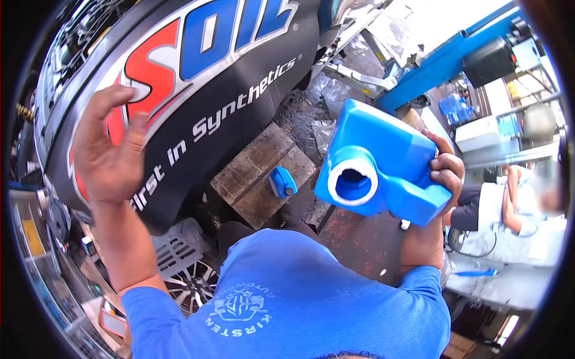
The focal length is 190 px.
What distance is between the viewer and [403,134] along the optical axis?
5.15 inches

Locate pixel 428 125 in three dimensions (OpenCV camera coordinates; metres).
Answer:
(1.724, -0.581, 1.775)

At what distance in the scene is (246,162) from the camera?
104.1 cm

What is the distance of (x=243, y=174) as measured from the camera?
103.1cm

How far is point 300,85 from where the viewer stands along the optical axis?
104.1cm

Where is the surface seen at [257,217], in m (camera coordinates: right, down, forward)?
(-0.184, 0.264, 1.014)

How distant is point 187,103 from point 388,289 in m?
0.42

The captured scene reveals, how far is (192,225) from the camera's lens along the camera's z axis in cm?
102.9

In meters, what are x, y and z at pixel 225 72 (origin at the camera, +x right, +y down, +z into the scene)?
(-0.107, -0.163, 0.259)

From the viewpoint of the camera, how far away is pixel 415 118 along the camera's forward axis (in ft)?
5.69

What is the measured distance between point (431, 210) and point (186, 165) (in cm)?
38.2

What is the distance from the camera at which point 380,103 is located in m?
1.51

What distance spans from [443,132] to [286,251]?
8.808 feet

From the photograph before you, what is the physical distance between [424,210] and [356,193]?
5.9 cm

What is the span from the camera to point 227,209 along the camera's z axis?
1455 mm

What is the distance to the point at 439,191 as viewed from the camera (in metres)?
0.14
